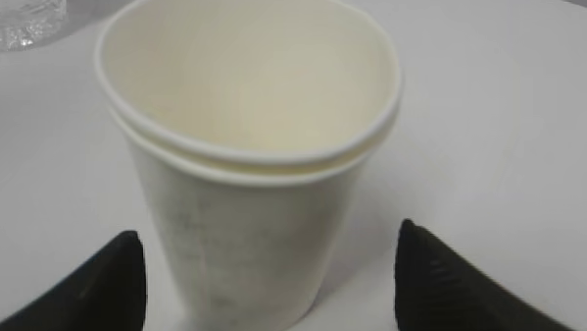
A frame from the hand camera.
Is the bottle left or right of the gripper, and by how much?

0.129 m left.

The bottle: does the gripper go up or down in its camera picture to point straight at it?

Up.

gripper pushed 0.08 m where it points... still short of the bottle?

Yes.

